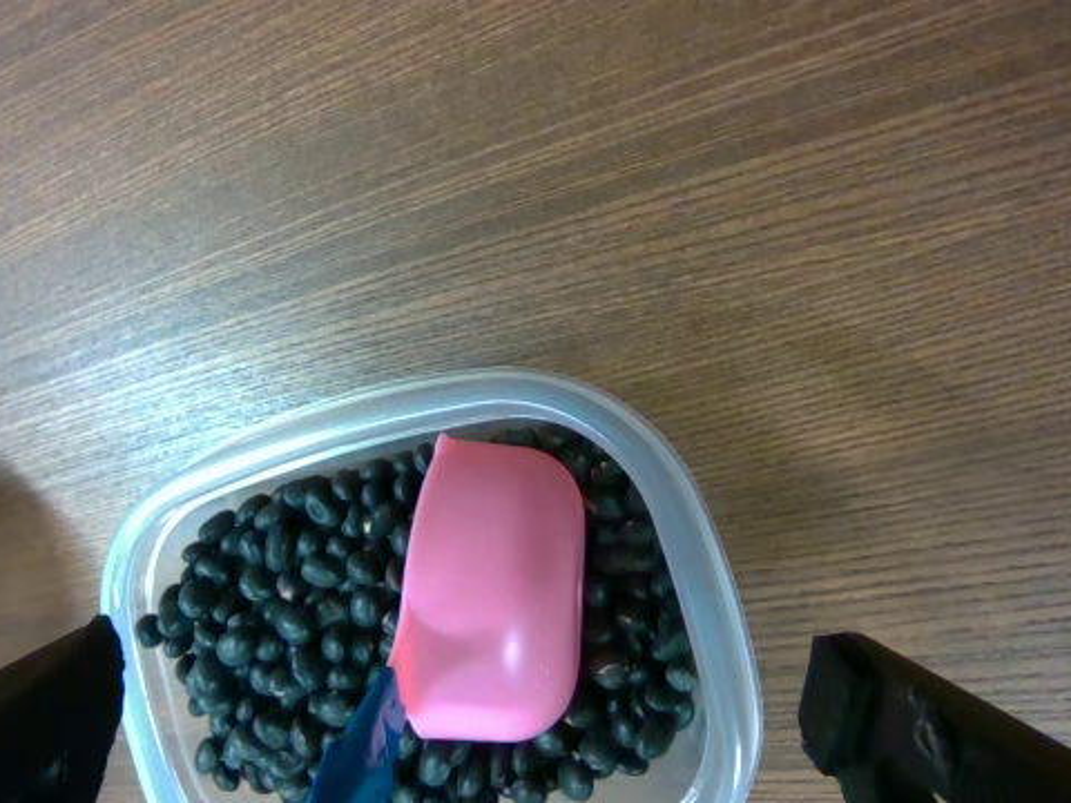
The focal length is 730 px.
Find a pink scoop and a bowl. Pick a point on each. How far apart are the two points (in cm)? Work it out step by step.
Pink scoop: pixel (485, 661), depth ~ 15.6 cm
Bowl: pixel (344, 431), depth ~ 17.0 cm
Gap in the image plane ~ 5.9 cm
Depth gap = 17.0 - 15.6 = 1.4 cm
Total distance = sqrt(gap in the image plane**2 + depth gap**2) = sqrt(5.9**2 + 1.4**2) = 6.1 cm
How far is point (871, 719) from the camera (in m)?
0.083
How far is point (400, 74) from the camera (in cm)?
24.1
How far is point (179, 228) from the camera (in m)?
0.275
